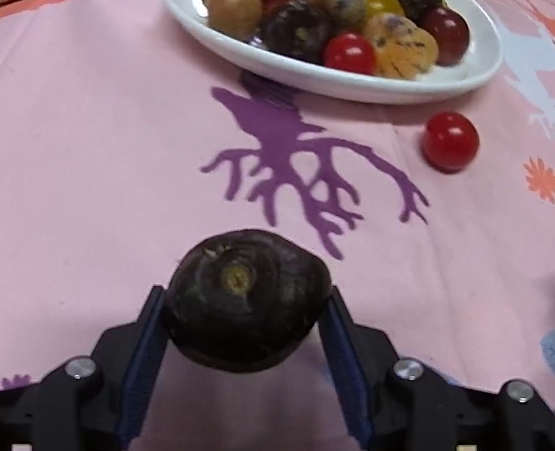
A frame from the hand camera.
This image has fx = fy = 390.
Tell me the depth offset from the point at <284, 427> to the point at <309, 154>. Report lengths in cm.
6.3 cm behind.

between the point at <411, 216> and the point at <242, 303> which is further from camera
It's the point at <411, 216>.

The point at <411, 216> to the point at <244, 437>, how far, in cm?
It's about 12.1 cm.

